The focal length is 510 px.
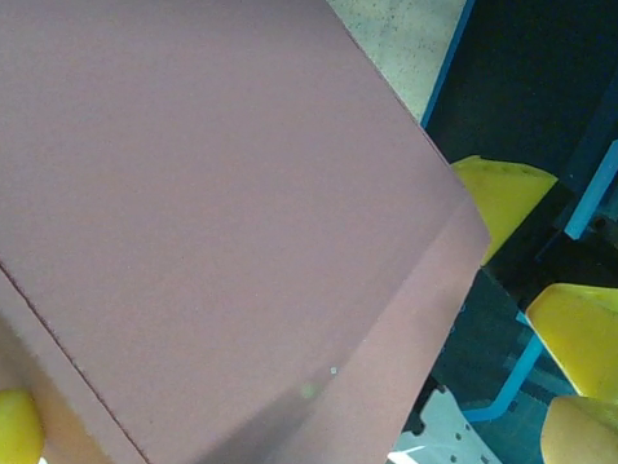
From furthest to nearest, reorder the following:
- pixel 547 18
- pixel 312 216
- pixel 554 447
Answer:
pixel 547 18 > pixel 312 216 > pixel 554 447

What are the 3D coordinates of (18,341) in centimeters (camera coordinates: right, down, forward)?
(-4.9, 1.8, 8.1)

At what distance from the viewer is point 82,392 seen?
8.2 cm

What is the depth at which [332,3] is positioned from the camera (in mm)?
328

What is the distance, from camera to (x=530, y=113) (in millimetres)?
615

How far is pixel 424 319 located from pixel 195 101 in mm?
98

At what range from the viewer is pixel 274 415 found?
0.10m

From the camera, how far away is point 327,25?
20.5 cm

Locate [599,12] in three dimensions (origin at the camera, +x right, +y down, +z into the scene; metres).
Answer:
(0.317, -0.240, 0.563)

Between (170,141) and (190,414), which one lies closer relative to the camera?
(190,414)

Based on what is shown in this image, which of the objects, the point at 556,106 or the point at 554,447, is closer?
the point at 554,447

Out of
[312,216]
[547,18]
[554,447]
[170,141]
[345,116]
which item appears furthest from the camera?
[547,18]

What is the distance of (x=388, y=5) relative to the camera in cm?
40.0

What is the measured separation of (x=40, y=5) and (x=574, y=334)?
0.17m

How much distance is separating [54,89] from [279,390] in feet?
0.26

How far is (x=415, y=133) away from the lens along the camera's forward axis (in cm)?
21.2

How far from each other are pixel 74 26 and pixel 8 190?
0.05m

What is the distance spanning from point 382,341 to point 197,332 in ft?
0.20

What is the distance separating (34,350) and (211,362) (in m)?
0.03

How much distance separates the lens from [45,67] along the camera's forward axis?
0.340 feet

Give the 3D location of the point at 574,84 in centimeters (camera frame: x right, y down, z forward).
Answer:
(30.3, -16.9, 58.8)

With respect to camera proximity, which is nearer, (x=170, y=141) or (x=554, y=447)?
(x=554, y=447)

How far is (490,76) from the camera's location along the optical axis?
62.8 centimetres
